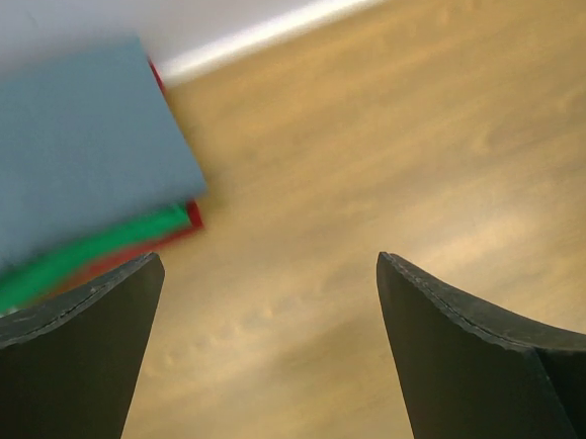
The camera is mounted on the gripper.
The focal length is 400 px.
<question>Kindly provide the distance between the spot at [194, 280] and the spot at [92, 213].
a: 12.3 centimetres b: 20.4 centimetres</question>
<answer>a</answer>
<question>How far into the scene is the spot at [72, 347], counting from the camera?
a: 18.6 centimetres b: 8.7 centimetres</question>
<answer>b</answer>
<question>So is the spot at [95, 173] further from the camera than 80 centimetres, would you say?
a: Yes b: No</question>
<answer>b</answer>
<question>Where along the depth axis is the spot at [190, 39], counting from the camera?
a: 24.5 centimetres b: 6.6 centimetres c: 12.7 centimetres d: 47.2 centimetres</question>
<answer>d</answer>
